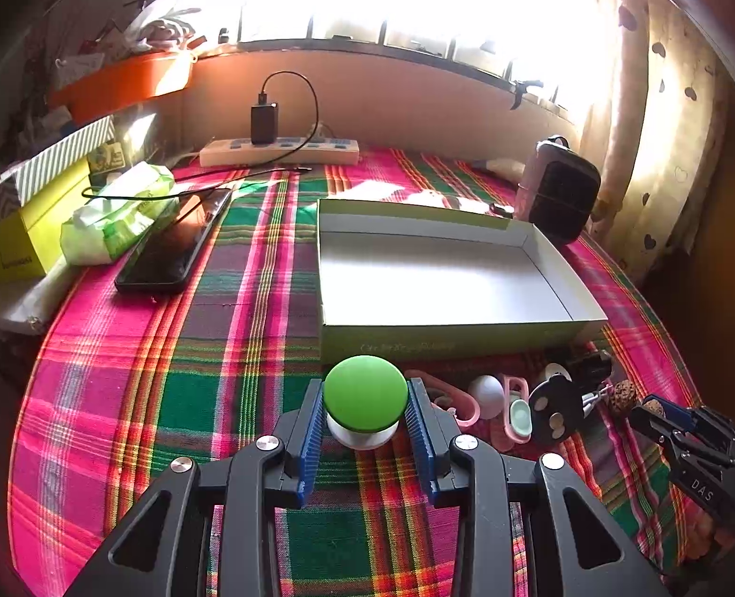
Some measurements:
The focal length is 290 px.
Where in the image can you see an open box? -> <441, 270>
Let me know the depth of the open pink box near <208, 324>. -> no open pink box in this image
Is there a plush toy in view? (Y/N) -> N
Locate the table and estimate the distance from the camera (cm). -> <129, 393>, 12.8 centimetres
depth of the surface at <483, 248> relative to the surface at <510, 544>, how much more -> approximately 25.3 centimetres
How far back from the lens is the green knob? -> approximately 10.6 centimetres
